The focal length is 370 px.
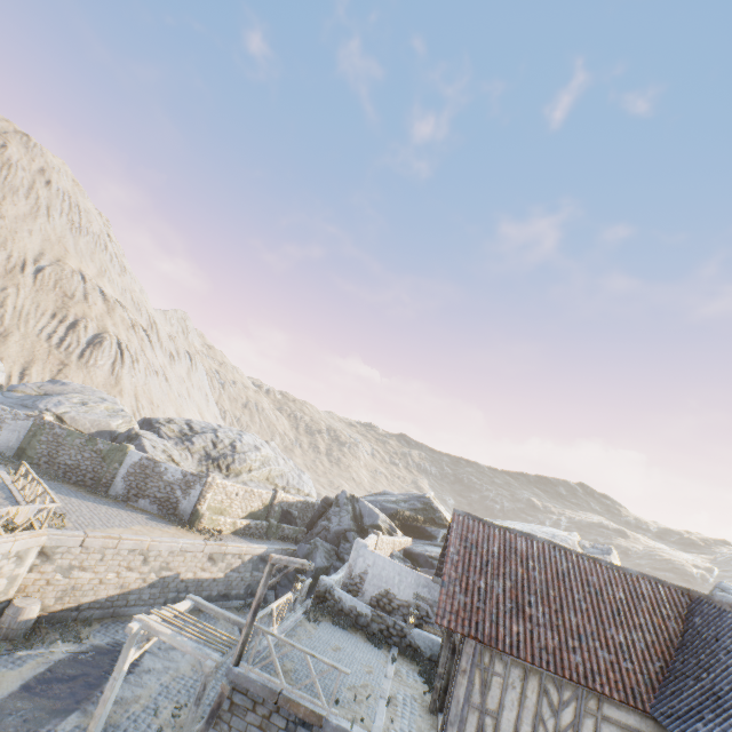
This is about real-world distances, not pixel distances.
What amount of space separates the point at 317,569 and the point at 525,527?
18067mm

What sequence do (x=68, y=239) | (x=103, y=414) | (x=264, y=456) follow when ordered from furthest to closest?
(x=68, y=239)
(x=264, y=456)
(x=103, y=414)

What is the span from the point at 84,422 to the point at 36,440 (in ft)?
10.3

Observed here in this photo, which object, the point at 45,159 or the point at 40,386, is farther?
the point at 45,159

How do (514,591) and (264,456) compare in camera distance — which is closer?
(514,591)

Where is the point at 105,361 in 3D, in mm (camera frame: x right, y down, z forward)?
(-36835, -567, 51812)

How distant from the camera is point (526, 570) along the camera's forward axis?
39.7 feet

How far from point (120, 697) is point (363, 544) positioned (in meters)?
10.1

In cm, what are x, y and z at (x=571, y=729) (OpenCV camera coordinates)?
(518, 915, 923)

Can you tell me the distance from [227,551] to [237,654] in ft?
38.8

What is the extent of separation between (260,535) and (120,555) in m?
9.91

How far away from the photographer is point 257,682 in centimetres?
1011

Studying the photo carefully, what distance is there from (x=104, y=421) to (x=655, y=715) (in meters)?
33.3

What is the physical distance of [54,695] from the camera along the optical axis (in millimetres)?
11594

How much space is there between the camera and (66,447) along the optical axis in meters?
24.0

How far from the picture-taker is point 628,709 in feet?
30.1

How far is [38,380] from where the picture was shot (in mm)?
41938

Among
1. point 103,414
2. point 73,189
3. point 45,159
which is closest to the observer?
point 103,414

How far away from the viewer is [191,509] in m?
23.0

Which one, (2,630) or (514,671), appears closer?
(514,671)

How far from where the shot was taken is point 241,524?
24.9 metres

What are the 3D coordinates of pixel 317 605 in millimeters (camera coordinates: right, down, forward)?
(-2198, 10833, 16547)

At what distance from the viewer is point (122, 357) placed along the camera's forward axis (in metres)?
55.2
